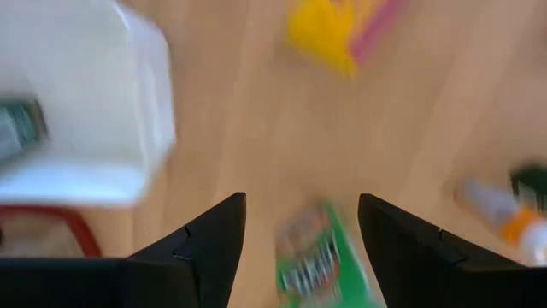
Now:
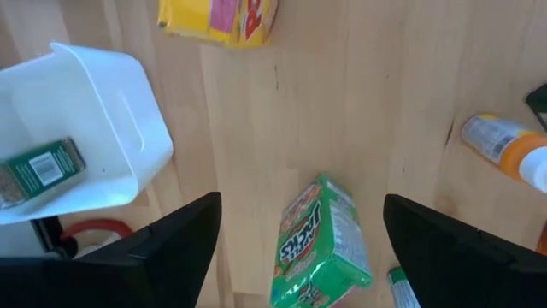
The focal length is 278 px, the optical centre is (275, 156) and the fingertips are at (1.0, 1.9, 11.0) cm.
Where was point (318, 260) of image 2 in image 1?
[347, 298]
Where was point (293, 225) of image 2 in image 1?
[298, 251]
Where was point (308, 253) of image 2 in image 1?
[329, 288]
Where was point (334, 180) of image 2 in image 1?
[336, 210]
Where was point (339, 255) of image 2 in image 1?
[370, 296]
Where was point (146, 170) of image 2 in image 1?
[155, 159]
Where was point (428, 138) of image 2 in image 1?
[428, 188]
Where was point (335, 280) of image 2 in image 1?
out of view
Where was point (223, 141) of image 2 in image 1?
[235, 146]
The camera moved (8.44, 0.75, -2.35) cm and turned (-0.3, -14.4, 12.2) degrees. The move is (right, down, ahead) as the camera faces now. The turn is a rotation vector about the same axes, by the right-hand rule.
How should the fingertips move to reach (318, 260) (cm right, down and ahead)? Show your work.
Same point in image 1: (347, 298)
Lens distortion: small
With the camera's turn undone = (347, 298) rotated by (0.3, 14.4, -12.2) degrees = (461, 285)
Parallax in x = 461 - 318 = 143 px
Pixels from centre = 461 - 275 = 186 px
Depth = (focal length × move right - pixels from centre × move ahead) / parallax = (278 × 8.44 - 186 × (-2.35)) / 143 = (2346.32 - (-437.1)) / 143 = 2783.42 / 143 = 19.5 cm
Right of the camera = (x - centre x) × depth / focal length = (318 - 275) × 19.5 / 278 = 3.0 cm
Down from the camera = (y - centre y) × depth / focal length = (260 - 156) × 19.5 / 278 = 7.3 cm
From the fingertips = (right, down, depth) - fingertips = (3.0, 7.3, 19.5) - (1.0, 1.9, 11.0) = (2.0, 5.4, 8.5) cm
Would closing now pinch that exact spot? no
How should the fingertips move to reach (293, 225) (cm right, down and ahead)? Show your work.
Same point in image 1: (298, 251)
Lens distortion: small
With the camera's turn undone = (298, 251) rotated by (0.3, 14.4, -12.2) degrees = (392, 240)
Parallax in x = 392 - 293 = 99 px
Pixels from centre = 392 - 275 = 117 px
Depth = (focal length × move right - pixels from centre × move ahead) / parallax = (278 × 8.44 - 117 × (-2.35)) / 99 = (2346.32 - (-274.95)) / 99 = 2621.27 / 99 = 26.5 cm
Right of the camera = (x - centre x) × depth / focal length = (293 - 275) × 26.5 / 278 = 1.7 cm
Down from the camera = (y - centre y) × depth / focal length = (225 - 156) × 26.5 / 278 = 6.6 cm
From the fingertips = (right, down, depth) - fingertips = (1.7, 6.6, 26.5) - (1.0, 1.9, 11.0) = (0.7, 4.7, 15.5) cm
Would closing now pinch that exact spot? no
